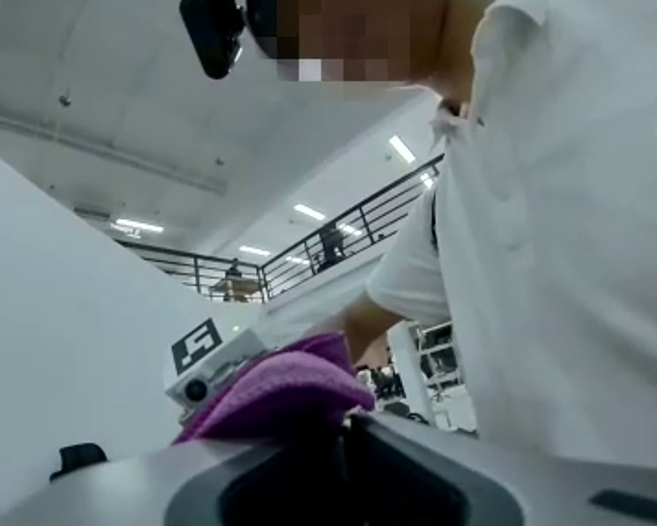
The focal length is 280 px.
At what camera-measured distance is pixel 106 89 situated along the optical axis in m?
3.35

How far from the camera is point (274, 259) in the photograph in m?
5.71

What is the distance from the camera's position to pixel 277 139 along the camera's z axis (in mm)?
5107

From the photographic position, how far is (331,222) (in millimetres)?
5020

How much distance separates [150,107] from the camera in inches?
154.31

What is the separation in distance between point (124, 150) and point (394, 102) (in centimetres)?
493.9

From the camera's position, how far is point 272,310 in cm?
519.7

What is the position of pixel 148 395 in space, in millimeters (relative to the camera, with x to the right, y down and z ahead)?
(-1430, 1035, 1853)

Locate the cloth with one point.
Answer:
[277,388]

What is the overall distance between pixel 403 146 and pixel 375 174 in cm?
87.4

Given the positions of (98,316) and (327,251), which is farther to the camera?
(327,251)

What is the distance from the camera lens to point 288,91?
4249 mm

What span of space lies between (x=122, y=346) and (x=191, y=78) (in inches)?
157.97

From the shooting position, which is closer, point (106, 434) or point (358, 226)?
point (106, 434)

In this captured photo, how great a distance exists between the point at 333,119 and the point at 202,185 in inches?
125.38

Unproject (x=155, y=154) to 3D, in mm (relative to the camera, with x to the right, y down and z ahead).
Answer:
(-3322, -2125, 4750)

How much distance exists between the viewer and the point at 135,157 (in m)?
4.68

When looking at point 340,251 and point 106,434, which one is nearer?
point 106,434
